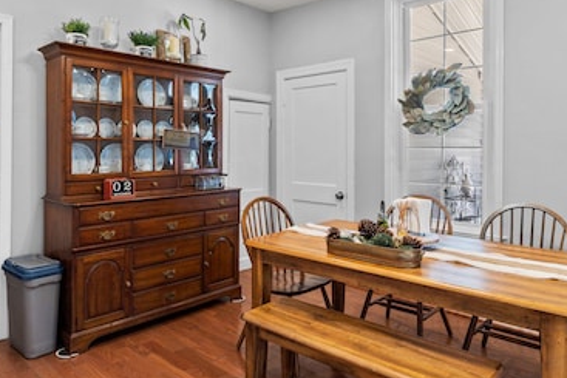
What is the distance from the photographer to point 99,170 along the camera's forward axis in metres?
3.19

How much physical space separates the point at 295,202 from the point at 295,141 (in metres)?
0.65

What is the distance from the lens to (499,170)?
3353mm

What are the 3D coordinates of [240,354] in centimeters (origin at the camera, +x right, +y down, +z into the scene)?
(-28, 103, 292)

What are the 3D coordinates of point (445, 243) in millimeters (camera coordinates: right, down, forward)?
(890, 286, 2505)

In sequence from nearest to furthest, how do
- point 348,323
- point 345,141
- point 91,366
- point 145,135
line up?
point 348,323 < point 91,366 < point 145,135 < point 345,141

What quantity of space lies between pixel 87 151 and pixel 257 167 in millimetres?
1957

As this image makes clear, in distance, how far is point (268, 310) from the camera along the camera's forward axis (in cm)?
232

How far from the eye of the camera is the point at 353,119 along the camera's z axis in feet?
13.6

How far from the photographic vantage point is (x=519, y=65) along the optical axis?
126 inches

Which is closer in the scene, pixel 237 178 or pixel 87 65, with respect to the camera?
pixel 87 65

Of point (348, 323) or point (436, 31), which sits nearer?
point (348, 323)

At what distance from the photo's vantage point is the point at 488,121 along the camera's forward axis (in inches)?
134

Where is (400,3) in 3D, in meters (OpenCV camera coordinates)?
(1.04, -1.65, 3.81)

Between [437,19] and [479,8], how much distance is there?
339mm

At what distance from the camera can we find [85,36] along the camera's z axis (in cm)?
300

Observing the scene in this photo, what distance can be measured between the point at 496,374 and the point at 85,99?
9.40ft

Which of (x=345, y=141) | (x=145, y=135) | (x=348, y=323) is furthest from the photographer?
(x=345, y=141)

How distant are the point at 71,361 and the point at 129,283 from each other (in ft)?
1.84

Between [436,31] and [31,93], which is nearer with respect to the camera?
[31,93]

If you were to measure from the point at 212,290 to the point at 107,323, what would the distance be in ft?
2.90

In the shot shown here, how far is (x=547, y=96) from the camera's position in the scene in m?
3.09

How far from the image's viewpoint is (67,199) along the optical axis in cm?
298
